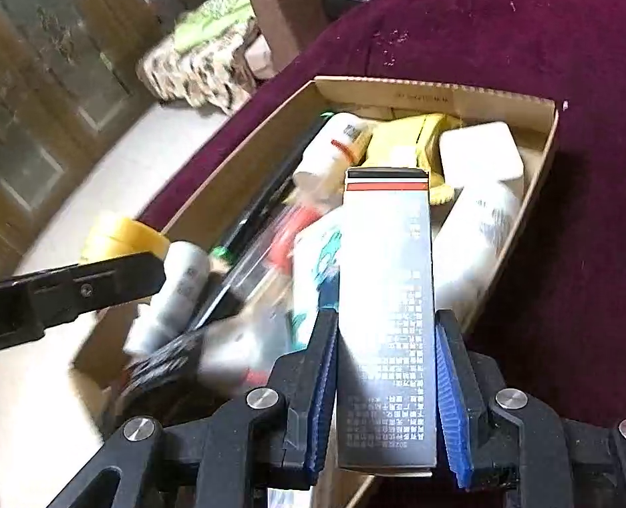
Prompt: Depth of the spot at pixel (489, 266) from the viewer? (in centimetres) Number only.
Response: 17.5

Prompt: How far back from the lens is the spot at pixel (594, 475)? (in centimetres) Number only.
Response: 5.7

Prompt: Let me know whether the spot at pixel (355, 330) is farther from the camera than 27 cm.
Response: No

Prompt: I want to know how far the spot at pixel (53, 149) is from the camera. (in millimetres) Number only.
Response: 2511

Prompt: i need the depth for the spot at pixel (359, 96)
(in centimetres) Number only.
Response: 30.5

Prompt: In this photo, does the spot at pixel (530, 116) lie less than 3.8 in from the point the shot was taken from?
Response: No

